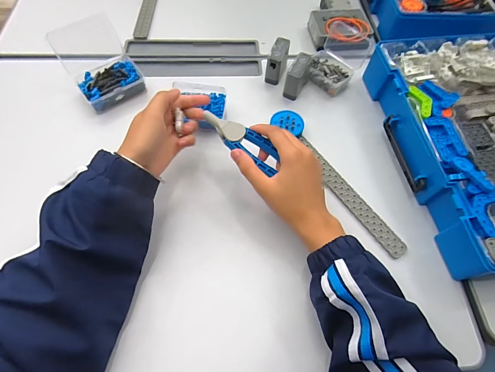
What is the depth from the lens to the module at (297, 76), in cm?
49.8
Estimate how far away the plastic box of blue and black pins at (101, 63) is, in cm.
47.8
